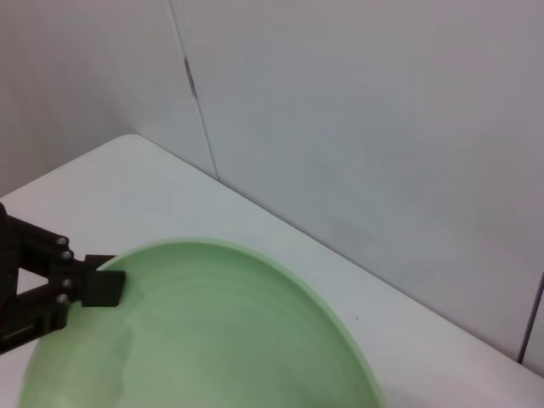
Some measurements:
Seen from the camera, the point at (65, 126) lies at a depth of 40.8in.
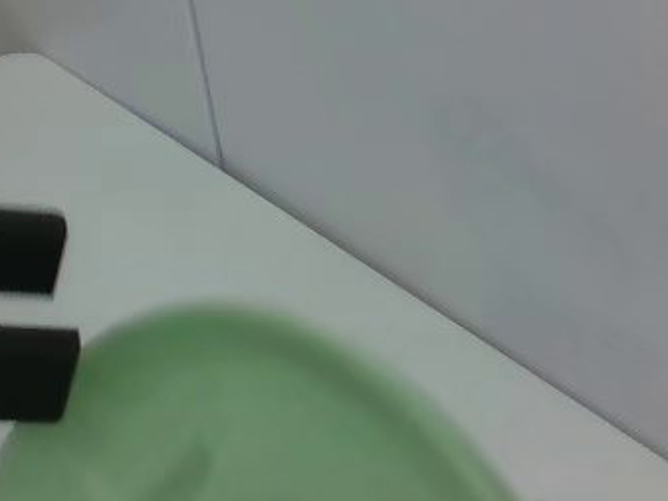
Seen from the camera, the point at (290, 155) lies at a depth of 23.4in.
